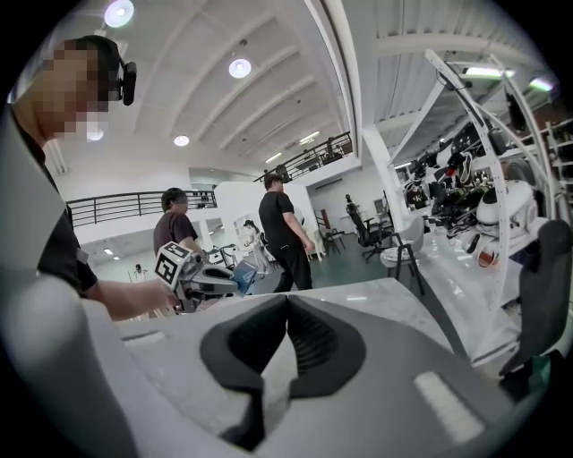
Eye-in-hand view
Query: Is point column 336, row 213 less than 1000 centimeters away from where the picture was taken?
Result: yes
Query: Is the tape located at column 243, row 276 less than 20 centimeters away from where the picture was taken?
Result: no
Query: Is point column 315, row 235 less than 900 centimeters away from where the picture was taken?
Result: yes
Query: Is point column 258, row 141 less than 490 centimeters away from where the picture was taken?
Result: no
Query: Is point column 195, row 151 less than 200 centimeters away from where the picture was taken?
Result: no
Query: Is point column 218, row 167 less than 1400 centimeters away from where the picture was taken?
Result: yes
